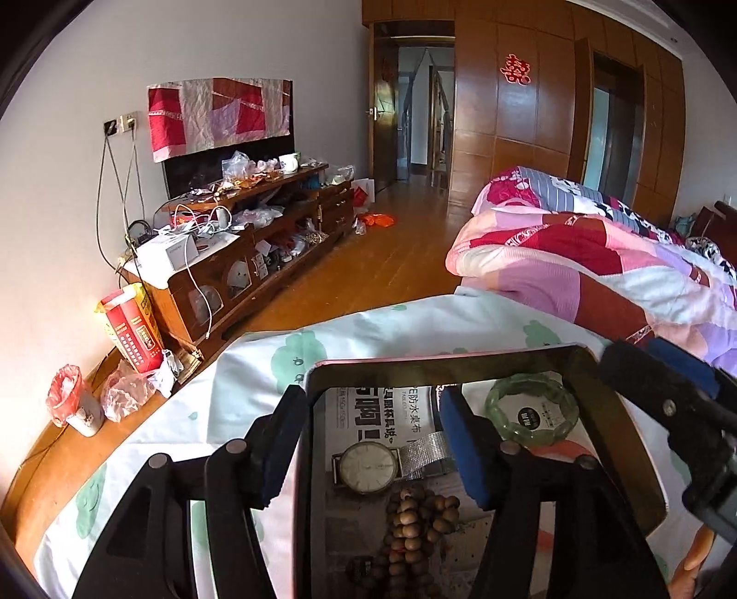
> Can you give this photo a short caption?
Gripper over a box of jewellery in a bedroom
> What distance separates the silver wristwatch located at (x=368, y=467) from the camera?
140 mm
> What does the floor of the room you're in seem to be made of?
Wood or wood-look boards
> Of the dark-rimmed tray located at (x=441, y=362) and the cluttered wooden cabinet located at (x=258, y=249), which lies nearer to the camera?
the dark-rimmed tray
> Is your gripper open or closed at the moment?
Open
